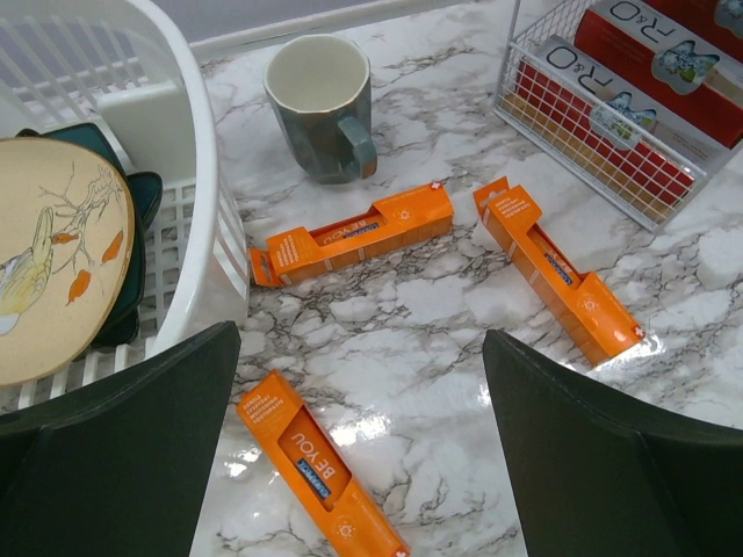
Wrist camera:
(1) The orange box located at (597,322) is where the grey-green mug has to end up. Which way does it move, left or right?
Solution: right
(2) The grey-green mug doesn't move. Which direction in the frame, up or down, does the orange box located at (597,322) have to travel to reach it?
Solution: up
